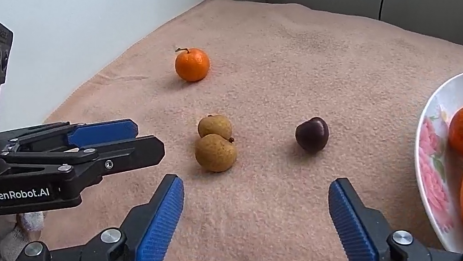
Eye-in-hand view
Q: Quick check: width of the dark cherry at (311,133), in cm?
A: Close to 2.4 centimeters.
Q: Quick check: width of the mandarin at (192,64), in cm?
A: Close to 3.8 centimeters.
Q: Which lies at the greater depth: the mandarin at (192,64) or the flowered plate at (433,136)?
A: I'd go with the mandarin.
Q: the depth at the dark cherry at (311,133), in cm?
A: The depth is 18.7 centimeters.
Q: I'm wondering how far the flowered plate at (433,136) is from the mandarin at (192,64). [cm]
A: Straight line: 22.8 centimeters.
